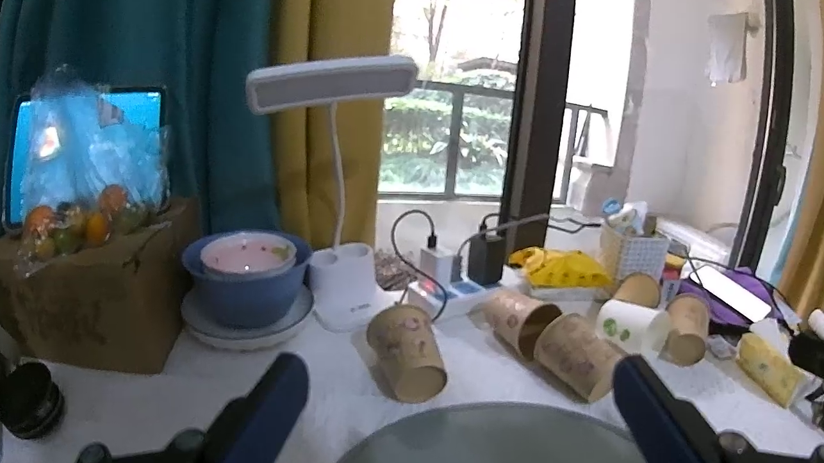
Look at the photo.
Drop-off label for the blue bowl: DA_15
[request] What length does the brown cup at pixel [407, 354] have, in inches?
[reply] around 4.0 in
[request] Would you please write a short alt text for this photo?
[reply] A cluttered white table by a window, with paper cups lying on their sides, stacked bowls and a lamp.
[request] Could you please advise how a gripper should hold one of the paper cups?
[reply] Gently, to avoid crushing it.
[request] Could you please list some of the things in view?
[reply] There are paper cups, stacked bowls, a white lamp, a cardboard box, a bag of fruit, a power strip with plugs, and curtains.
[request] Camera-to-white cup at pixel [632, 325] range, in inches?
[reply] around 17.4 in
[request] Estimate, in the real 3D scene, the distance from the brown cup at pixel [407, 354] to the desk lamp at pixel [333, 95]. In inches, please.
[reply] around 9.7 in
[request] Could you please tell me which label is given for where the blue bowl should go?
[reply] The blue bowl should go to DA_15.
